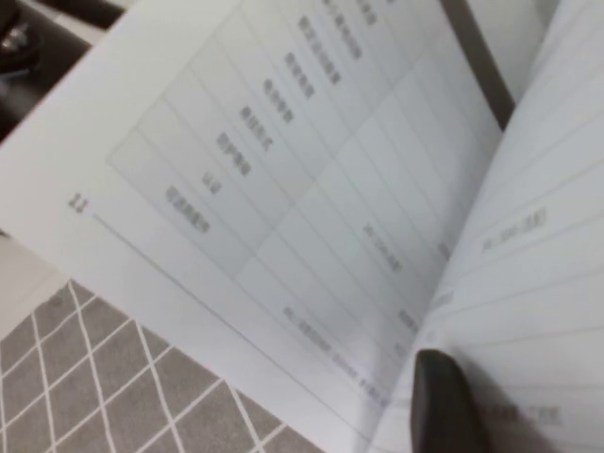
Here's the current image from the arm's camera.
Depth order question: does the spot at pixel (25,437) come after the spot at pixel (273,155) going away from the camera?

Yes

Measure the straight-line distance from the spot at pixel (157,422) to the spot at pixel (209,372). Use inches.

1.6 inches

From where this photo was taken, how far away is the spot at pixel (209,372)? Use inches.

12.7 inches

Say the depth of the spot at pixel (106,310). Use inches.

16.2 inches

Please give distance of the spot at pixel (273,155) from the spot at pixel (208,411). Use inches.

8.3 inches

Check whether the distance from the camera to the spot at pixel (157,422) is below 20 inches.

Yes

